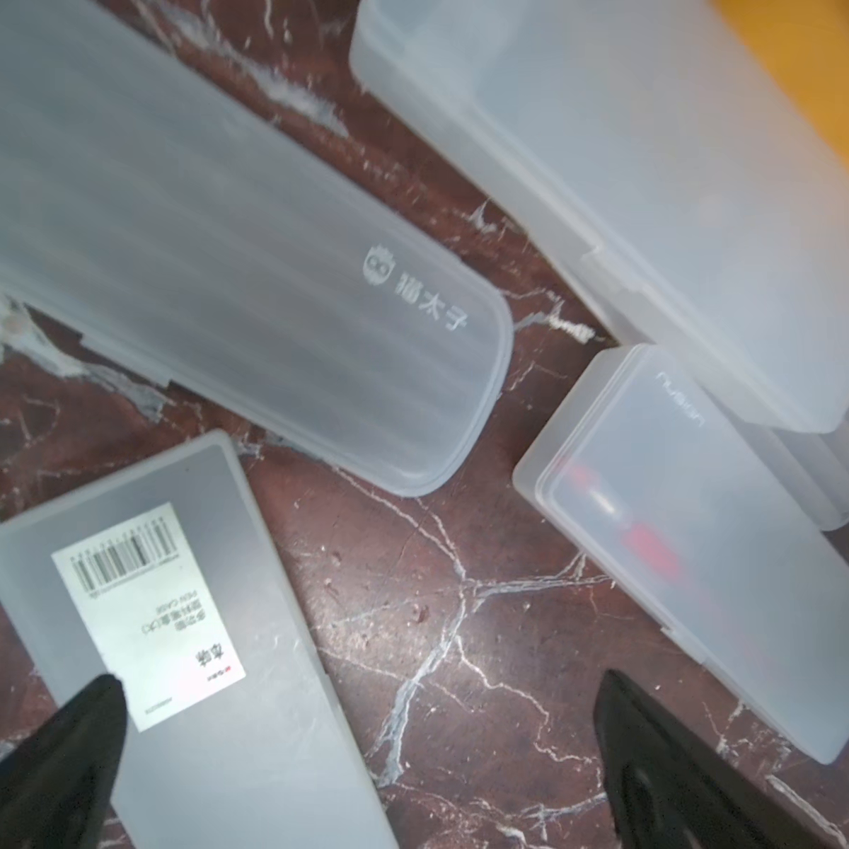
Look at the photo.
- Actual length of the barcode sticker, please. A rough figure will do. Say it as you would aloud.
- Six centimetres
